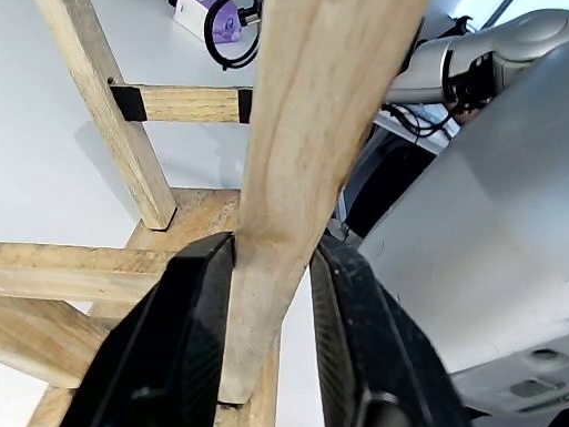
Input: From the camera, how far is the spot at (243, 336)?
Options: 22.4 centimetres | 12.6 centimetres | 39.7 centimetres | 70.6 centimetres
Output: 12.6 centimetres
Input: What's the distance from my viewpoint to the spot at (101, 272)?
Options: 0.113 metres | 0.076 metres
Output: 0.113 metres
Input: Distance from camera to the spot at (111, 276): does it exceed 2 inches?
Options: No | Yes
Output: Yes
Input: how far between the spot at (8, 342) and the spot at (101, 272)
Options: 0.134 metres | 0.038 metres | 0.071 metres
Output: 0.071 metres
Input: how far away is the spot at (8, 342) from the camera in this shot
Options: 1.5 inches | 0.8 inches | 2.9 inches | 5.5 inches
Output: 5.5 inches
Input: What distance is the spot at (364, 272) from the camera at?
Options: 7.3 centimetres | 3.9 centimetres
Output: 7.3 centimetres
